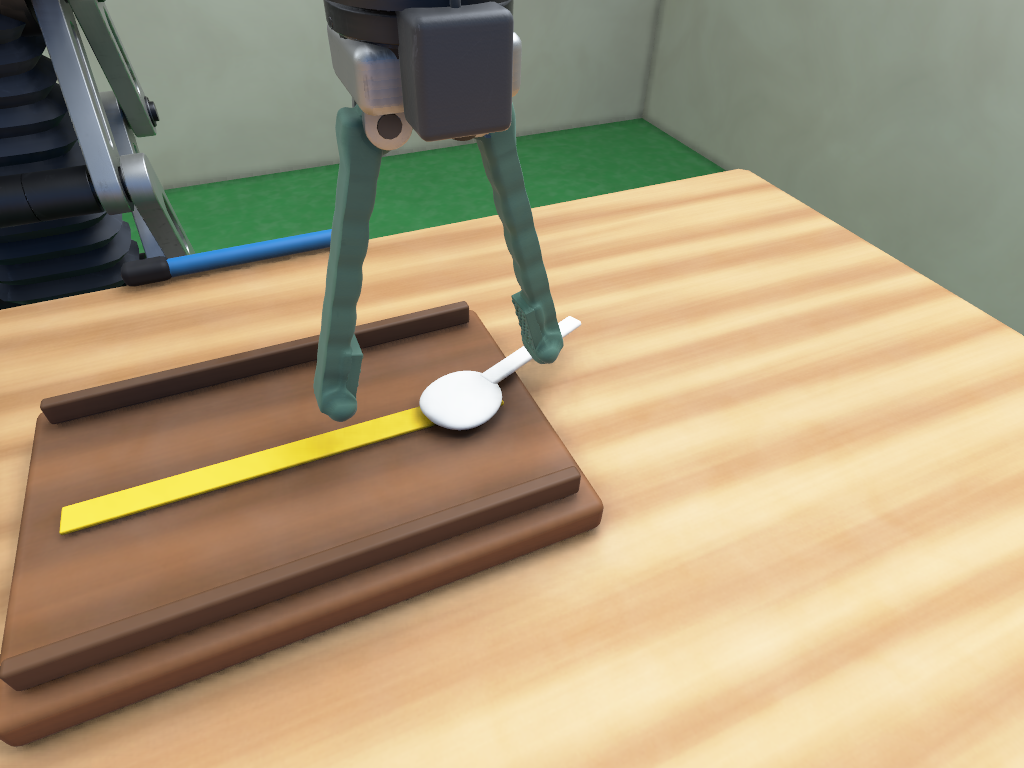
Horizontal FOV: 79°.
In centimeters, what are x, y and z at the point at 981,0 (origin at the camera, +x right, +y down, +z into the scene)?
(116.3, -95.0, 155.0)

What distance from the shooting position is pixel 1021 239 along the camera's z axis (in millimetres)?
1607

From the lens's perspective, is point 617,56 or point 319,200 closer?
point 319,200

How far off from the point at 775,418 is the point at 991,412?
5.41 inches

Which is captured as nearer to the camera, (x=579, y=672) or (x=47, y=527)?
(x=579, y=672)

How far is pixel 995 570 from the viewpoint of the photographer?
0.306 m

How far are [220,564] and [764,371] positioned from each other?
13.25 inches

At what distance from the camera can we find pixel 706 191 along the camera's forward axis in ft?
1.994

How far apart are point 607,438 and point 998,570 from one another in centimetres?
20.0

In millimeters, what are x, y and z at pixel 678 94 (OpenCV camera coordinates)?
(707, -1229, 2656)

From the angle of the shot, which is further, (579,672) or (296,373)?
(296,373)

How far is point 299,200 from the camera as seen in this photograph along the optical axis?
2249 mm

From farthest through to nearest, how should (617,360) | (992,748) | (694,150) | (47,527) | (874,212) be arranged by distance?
(694,150)
(874,212)
(617,360)
(47,527)
(992,748)

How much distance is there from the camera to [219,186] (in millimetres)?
2318

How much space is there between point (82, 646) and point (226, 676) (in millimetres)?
55

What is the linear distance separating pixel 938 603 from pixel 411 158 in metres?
2.539

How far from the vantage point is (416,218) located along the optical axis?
7.113 ft

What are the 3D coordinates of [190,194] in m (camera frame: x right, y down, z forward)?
(-1.164, -0.686, 2.266)

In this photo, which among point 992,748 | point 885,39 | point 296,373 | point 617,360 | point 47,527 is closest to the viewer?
point 992,748

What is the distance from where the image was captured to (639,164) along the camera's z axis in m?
2.540

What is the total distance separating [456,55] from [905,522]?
31.2 centimetres

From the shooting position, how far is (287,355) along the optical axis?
367 millimetres

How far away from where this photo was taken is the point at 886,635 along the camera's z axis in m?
0.280
